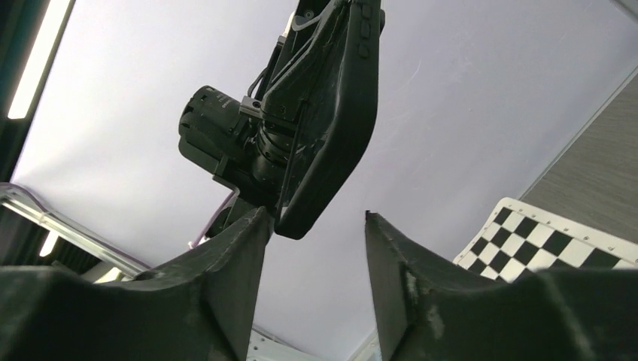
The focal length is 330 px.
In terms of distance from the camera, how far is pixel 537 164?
653 millimetres

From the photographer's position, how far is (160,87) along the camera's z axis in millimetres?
667

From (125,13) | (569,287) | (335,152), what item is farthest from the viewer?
(125,13)

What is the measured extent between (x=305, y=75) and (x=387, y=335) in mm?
135

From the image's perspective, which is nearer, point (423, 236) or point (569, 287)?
point (569, 287)

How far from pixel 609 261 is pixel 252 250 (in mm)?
492

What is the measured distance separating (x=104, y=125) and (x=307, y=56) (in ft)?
2.29

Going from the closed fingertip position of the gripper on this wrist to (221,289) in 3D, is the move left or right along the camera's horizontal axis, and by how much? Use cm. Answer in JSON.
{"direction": "left", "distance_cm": 2.2}

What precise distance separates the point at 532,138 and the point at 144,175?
83.6cm

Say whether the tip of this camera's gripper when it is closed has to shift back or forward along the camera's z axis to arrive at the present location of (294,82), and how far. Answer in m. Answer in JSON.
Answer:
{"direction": "forward", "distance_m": 0.033}

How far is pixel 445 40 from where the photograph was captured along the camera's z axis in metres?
0.62

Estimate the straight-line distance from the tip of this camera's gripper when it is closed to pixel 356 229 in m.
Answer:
0.60

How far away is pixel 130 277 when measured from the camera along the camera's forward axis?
2.523 ft

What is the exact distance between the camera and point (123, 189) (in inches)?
28.85

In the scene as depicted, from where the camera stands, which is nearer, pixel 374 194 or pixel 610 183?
pixel 610 183

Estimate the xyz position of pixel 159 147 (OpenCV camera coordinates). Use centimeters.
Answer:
(-35.1, -7.3, 70.2)

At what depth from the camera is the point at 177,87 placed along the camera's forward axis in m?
0.67

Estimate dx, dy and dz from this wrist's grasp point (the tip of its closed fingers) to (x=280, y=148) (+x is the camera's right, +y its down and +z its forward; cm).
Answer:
(-3.0, -4.3, 11.2)

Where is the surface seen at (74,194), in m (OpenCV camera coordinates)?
(-0.566, 0.030, 0.741)

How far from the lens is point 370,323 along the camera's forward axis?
808 mm

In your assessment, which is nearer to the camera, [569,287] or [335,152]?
[569,287]

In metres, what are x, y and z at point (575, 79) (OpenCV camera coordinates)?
(0.500, -0.201, 0.633)

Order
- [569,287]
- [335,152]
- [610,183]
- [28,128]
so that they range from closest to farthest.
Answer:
[569,287] < [335,152] < [610,183] < [28,128]

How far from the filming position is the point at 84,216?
2.478 feet

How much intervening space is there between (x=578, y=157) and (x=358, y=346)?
64.1cm

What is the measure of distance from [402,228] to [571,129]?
1.247 feet

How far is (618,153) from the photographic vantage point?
485 millimetres
